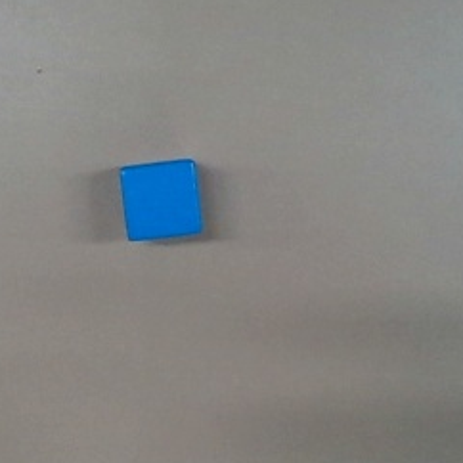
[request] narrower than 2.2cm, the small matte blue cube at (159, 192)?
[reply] no
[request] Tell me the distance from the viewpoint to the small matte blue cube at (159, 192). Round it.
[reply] 19in
